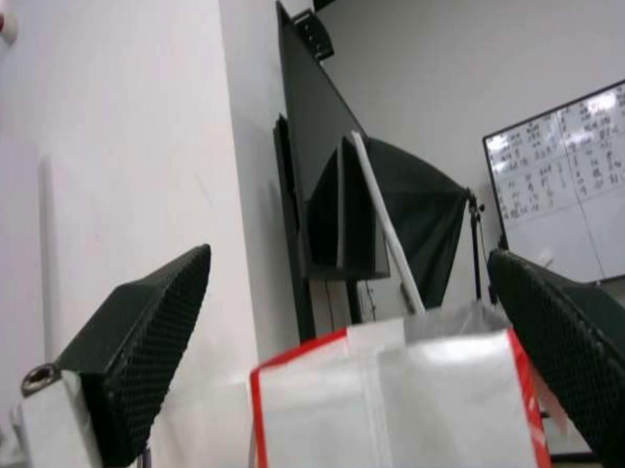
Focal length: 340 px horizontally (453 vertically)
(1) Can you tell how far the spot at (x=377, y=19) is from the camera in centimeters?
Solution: 297 centimeters
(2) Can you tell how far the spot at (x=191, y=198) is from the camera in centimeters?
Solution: 107 centimeters
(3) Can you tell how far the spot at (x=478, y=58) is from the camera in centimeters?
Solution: 259 centimeters
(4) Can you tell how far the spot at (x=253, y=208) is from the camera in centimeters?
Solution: 104 centimeters
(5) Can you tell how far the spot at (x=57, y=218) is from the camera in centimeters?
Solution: 135 centimeters
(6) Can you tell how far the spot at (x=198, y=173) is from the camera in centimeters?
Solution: 107 centimeters
